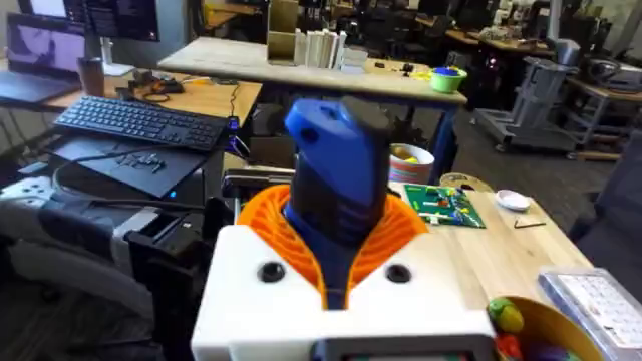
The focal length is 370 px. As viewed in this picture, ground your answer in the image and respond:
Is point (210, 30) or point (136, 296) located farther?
point (210, 30)

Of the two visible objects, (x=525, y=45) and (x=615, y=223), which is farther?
(x=525, y=45)

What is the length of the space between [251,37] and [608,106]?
3440 millimetres

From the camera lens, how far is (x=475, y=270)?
672 millimetres

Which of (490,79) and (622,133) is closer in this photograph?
(622,133)

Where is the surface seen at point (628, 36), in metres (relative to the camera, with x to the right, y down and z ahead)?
(3.513, -1.610, 4.253)

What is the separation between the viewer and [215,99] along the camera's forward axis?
55.32 inches

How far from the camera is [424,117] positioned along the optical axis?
378.1cm

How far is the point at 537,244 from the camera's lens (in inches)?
30.10

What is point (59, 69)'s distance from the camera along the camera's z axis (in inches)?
54.18

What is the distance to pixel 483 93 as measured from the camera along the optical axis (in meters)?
4.302

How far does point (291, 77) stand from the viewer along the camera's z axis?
1680 millimetres

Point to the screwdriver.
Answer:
[336, 191]

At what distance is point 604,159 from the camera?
358.5 cm

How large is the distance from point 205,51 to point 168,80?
539 millimetres

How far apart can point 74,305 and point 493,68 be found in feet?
14.102

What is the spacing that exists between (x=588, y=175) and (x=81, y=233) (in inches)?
149.67

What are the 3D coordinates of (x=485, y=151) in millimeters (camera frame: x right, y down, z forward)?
(1469, -215, 3378)
